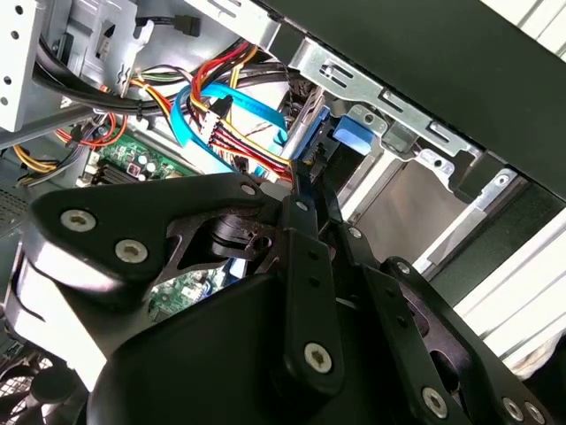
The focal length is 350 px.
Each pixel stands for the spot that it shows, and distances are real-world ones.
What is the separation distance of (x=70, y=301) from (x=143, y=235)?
19mm

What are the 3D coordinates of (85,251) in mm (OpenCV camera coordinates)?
(-38, 8, 67)

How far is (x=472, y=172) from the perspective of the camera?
13.9 cm

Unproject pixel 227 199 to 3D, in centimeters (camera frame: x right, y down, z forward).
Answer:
(-1.6, -0.3, 10.3)

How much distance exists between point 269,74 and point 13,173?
10.90 inches

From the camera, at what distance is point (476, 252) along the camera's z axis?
14.9 cm

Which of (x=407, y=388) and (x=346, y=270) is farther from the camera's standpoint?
(x=346, y=270)

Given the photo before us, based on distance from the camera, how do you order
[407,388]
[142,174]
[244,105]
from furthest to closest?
1. [142,174]
2. [244,105]
3. [407,388]

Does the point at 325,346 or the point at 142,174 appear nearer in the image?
the point at 325,346

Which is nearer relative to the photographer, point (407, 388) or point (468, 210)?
point (407, 388)

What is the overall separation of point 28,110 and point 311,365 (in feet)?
0.785

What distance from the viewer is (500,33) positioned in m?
0.113

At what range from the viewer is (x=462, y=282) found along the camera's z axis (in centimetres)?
15.6

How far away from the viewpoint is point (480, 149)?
0.447 ft

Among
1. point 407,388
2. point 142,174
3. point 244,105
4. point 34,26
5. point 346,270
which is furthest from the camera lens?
point 142,174

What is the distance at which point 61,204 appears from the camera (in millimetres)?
74

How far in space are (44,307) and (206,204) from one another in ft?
0.143

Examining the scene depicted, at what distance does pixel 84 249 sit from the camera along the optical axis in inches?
2.64

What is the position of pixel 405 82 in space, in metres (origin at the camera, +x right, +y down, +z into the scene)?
(0.043, -0.045, 0.122)

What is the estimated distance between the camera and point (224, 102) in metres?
0.177

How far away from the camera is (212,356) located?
65 mm

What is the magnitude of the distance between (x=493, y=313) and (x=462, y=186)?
304 mm
